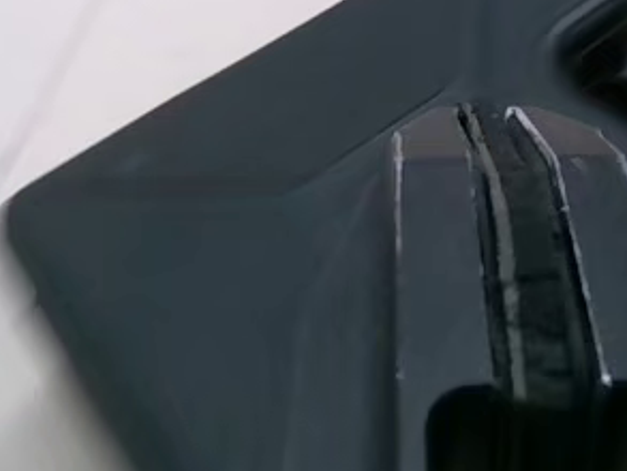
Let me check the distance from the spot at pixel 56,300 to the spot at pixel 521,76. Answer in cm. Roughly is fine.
14 centimeters.
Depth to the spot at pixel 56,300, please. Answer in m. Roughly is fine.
0.20 meters.
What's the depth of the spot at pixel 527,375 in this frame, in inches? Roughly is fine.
2 inches.
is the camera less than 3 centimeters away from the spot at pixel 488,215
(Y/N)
N.
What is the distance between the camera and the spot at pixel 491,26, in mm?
252 millimeters.
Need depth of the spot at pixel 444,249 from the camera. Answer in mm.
64 millimeters.
